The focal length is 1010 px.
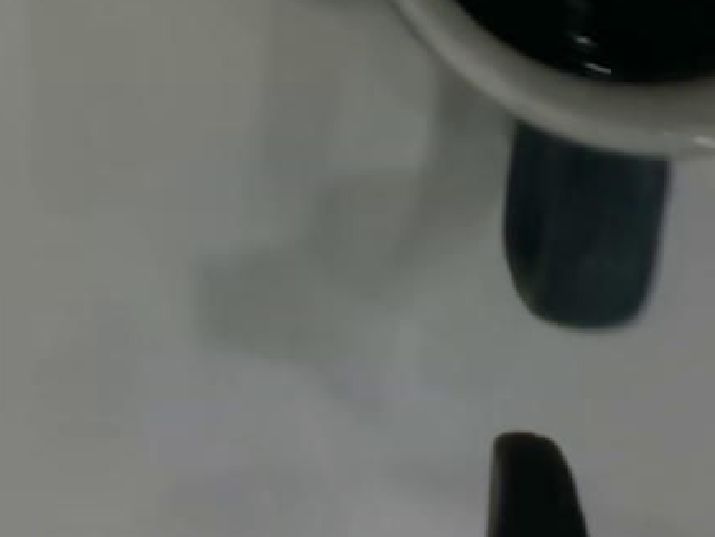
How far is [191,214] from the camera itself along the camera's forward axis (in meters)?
0.244

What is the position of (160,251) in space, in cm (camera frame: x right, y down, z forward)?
(-4.8, -0.4, 24.9)

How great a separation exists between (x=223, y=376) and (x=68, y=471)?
5.4 centimetres

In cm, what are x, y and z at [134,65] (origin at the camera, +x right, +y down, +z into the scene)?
(-5.1, -4.7, 23.3)

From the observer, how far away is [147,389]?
10.35 inches

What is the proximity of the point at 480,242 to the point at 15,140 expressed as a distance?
11.3 cm

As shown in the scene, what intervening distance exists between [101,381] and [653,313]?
5.52 inches

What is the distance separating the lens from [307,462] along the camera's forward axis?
266 millimetres

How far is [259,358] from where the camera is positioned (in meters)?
0.256

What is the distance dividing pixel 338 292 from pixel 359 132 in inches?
1.59

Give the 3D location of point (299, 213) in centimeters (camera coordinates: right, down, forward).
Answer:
(-1.4, -1.3, 24.1)

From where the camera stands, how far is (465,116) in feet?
0.751

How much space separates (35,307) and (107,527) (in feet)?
0.220

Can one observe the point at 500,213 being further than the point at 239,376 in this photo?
No

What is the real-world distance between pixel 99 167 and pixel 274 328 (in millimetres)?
58

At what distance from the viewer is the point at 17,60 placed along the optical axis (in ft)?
0.773

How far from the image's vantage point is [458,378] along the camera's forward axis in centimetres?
25.2

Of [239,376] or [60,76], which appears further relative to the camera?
[239,376]

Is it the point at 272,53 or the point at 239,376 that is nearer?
the point at 272,53

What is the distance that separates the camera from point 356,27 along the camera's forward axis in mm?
224

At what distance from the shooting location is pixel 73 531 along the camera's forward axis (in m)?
0.282
